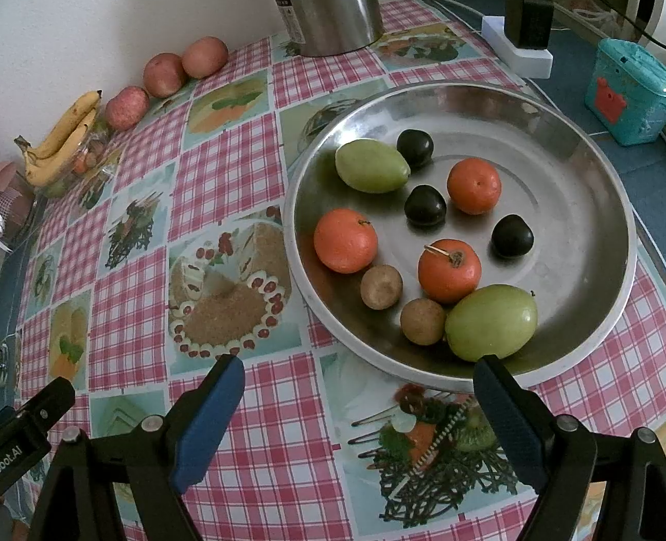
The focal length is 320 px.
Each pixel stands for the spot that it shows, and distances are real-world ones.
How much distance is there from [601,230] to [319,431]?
0.747 ft

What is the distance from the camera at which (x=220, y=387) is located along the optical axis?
86 millimetres

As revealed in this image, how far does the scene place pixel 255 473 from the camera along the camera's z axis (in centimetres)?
16.8

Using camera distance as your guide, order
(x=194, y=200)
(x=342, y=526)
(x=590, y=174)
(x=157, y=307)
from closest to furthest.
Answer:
(x=342, y=526), (x=590, y=174), (x=157, y=307), (x=194, y=200)

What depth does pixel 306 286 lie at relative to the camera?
6.98 inches

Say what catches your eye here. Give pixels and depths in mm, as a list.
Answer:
- steel tray (611, 207): 149 mm

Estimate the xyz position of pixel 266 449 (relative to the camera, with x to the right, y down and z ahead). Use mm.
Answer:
(-44, 112, 174)

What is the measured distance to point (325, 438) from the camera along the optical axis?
169 millimetres

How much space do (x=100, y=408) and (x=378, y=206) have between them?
314 mm

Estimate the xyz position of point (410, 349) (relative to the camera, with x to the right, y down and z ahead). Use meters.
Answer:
(0.043, 0.044, 0.167)

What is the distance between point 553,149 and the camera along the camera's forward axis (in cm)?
19.0

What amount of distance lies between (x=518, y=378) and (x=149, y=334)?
27.1 cm

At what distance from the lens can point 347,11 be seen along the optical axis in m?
0.282

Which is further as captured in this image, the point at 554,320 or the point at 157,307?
the point at 157,307

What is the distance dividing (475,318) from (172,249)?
0.832 ft

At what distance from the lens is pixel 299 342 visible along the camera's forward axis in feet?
0.658

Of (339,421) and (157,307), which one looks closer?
(339,421)

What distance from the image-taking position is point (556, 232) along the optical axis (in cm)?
17.9
